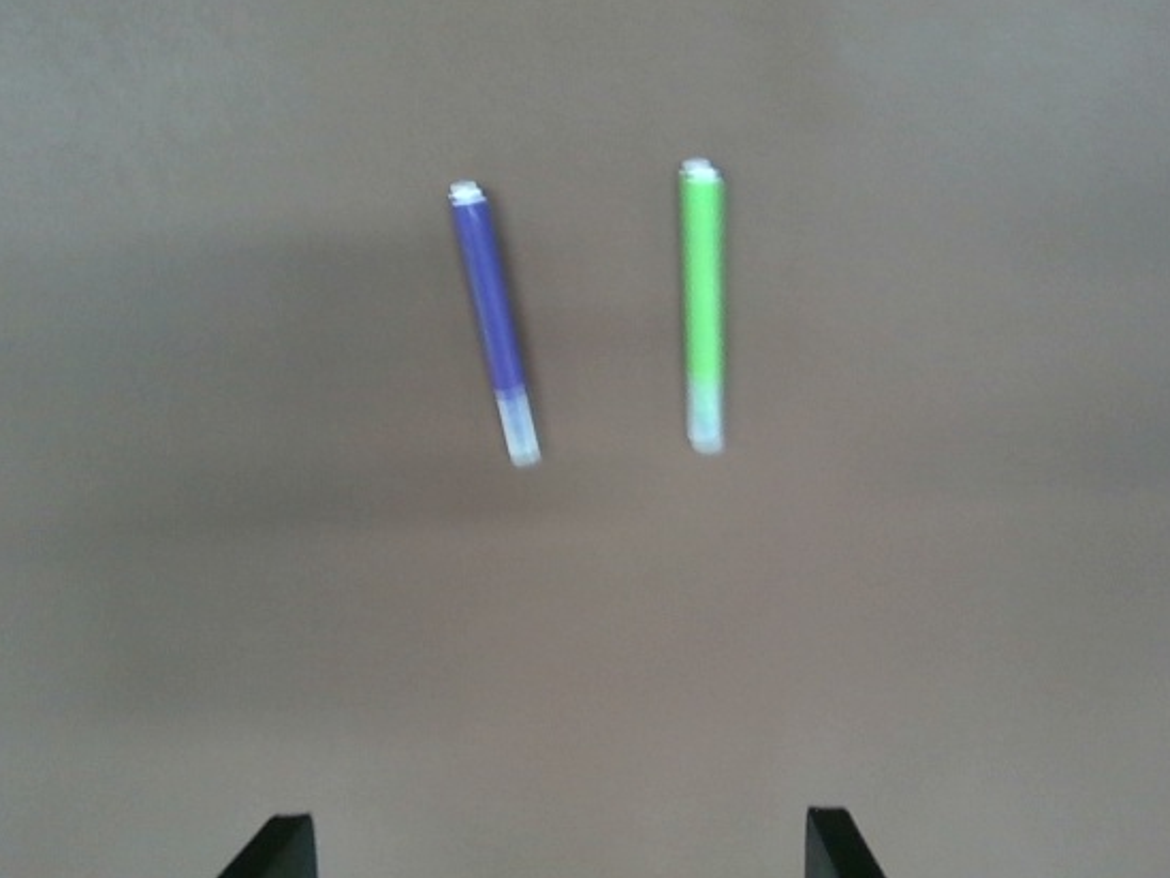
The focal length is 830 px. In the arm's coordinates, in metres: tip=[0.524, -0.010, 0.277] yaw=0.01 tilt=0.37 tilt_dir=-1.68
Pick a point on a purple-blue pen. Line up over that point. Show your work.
Purple-blue pen: pixel (492, 321)
Going straight down, the gripper lands at: (619, 393)
Gap right in the picture ≈ -0.060 m
Gap up in the picture ≈ 0.039 m
Picture right, in the arm's axes = (cos(yaw), sin(yaw)) = (cos(0.01), sin(0.01)) = (1.000, 0.010)
Picture up, in the arm's axes = (-sin(yaw), cos(yaw)) = (-0.010, 1.000)
Move = gap right · picture right + gap up · picture up = -0.060 · (1.000, 0.010) + 0.039 · (-0.010, 1.000) = (-0.060, 0.038) m
Goal = tip + move = (0.524, -0.010) + (-0.060, 0.038) = (0.464, 0.028) m
Length of the move = √((-0.060)² + 0.038²) = 0.071 m
Lined up before the move (within 0.02 m)? 0.071 ≥ 0.02, so no
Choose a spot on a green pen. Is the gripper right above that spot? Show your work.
Green pen: pixel (703, 308)
Going straight down, the gripper lands at: (619, 393)
Gap right in the picture ≈ 0.041 m
Gap up in the picture ≈ 0.043 m
Picture right, in the arm's axes = (cos(yaw), sin(yaw)) = (cos(0.01), sin(0.01)) = (1.000, 0.010)
Picture up, in the arm's axes = (-sin(yaw), cos(yaw)) = (-0.010, 1.000)
Move = gap right · picture right + gap up · picture up = 0.041 · (1.000, 0.010) + 0.043 · (-0.010, 1.000) = (0.041, 0.043) m
Goal = tip + move = (0.524, -0.010) + (0.041, 0.043) = (0.565, 0.033) m
Length of the move = √(0.041² + 0.043²) = 0.059 m
Lined up (within 0.02 m)? 0.059 ≥ 0.02, so no
